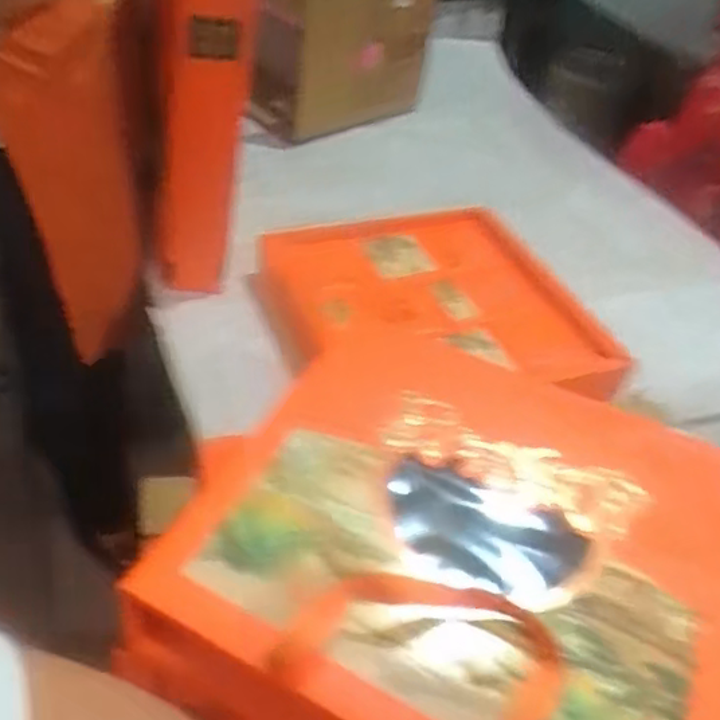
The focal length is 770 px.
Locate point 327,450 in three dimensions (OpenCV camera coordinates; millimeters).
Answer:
(-31, 81, 687)

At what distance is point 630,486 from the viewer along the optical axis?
2.300 feet

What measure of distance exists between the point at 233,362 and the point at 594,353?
50.3 centimetres

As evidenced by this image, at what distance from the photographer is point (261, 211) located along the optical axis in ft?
4.521

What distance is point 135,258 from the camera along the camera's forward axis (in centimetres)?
117.1

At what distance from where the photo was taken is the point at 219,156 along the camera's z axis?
3.556 feet

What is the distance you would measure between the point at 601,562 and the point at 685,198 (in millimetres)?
1486

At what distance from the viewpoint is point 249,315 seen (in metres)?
1.167

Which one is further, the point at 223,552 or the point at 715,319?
the point at 715,319

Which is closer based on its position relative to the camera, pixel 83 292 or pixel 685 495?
pixel 685 495

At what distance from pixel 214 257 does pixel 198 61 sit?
12.90 inches

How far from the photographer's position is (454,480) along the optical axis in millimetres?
687

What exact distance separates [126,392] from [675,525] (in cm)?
118.5

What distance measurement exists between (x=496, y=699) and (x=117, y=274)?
2.892 feet

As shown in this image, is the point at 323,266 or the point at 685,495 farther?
the point at 323,266

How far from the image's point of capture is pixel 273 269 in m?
1.250

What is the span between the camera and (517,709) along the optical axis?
532 millimetres

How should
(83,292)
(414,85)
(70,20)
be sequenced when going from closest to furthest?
(70,20) < (83,292) < (414,85)

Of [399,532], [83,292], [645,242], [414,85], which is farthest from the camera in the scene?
[414,85]

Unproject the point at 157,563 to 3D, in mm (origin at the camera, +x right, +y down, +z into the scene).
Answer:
(-155, 155, 568)

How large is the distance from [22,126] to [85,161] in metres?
0.093

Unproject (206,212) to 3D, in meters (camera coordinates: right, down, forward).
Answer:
(-0.233, -0.220, 1.145)

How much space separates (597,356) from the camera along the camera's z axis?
107.4cm
